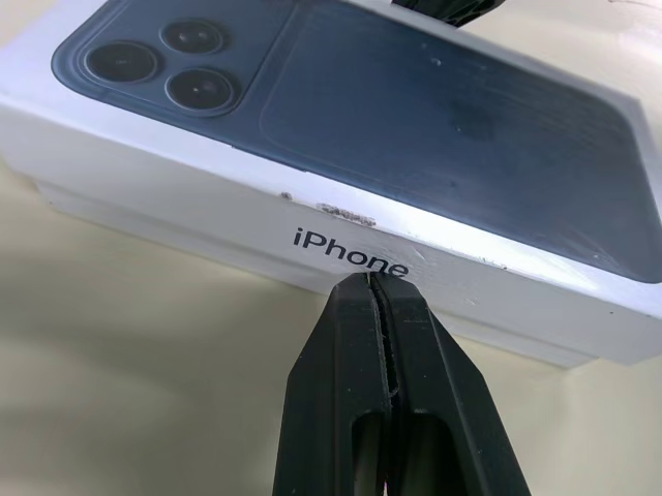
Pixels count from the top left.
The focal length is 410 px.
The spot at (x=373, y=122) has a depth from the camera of 10 centimeters.
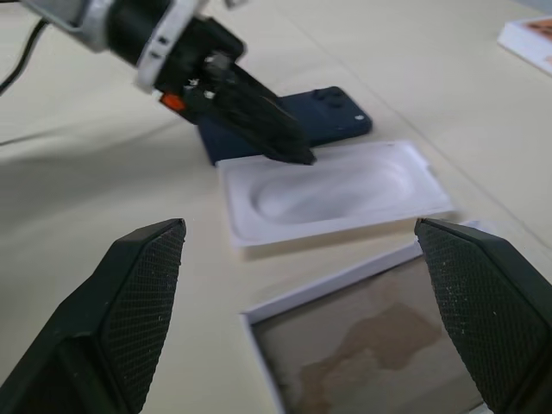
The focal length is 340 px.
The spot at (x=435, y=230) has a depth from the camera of 9 centimeters.
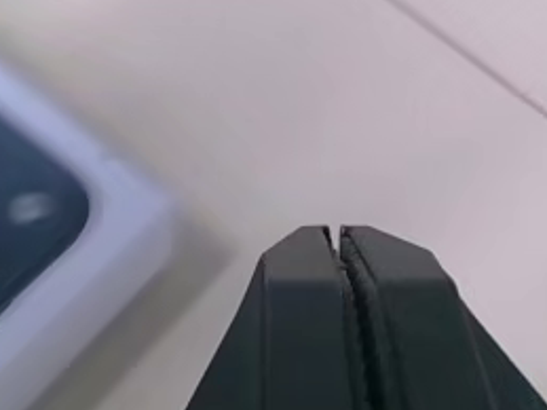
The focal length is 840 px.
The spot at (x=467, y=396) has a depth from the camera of 7 centimeters.
